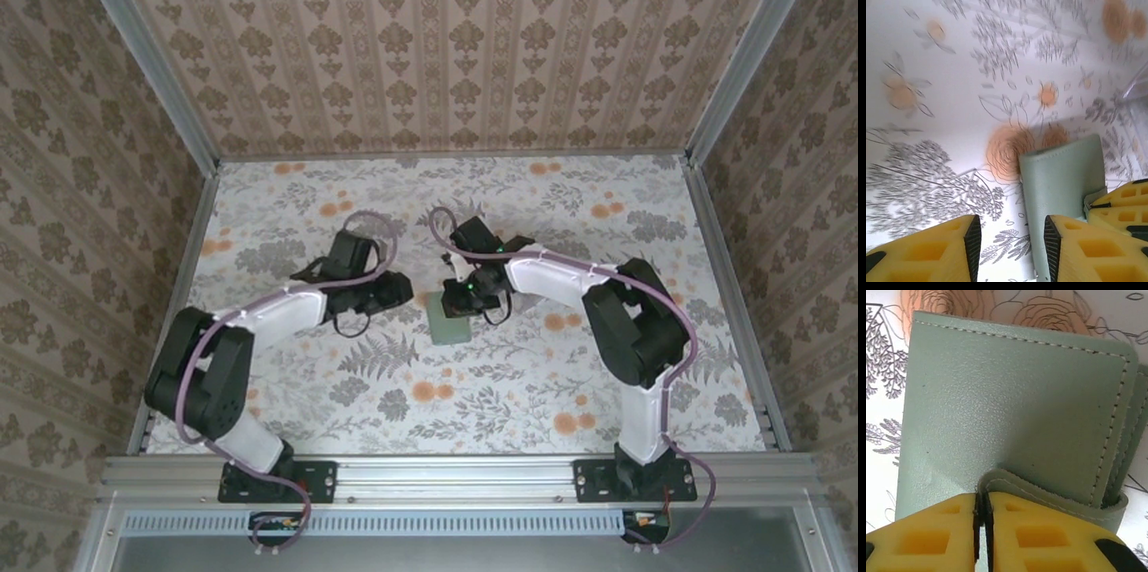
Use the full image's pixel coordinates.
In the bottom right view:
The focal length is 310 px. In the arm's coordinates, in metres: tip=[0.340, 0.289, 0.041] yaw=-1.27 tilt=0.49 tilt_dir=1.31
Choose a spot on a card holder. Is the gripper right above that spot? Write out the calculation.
Card holder: at (1017, 405)
Going straight down, the gripper lands at: (1012, 469)
Error right in the image ≈ 0.009 m
Error up in the image ≈ 0.031 m
Image right, in the arm's axes = (cos(yaw), sin(yaw)) = (cos(-1.27), sin(-1.27)) = (0.296, -0.955)
Image up, in the arm's axes = (-sin(yaw), cos(yaw)) = (0.955, 0.296)
Move = error right × image right + error up × image up = 0.009 × (0.296, -0.955) + 0.031 × (0.955, 0.296) = (0.032, 0.001) m
New position = tip + move = (0.340, 0.289) + (0.032, 0.001) = (0.372, 0.290) m
Distance to move = √(0.032² + 0.001²) = 0.032 m
Lined up (within 0.02 m)? 0.032 ≥ 0.02, so no
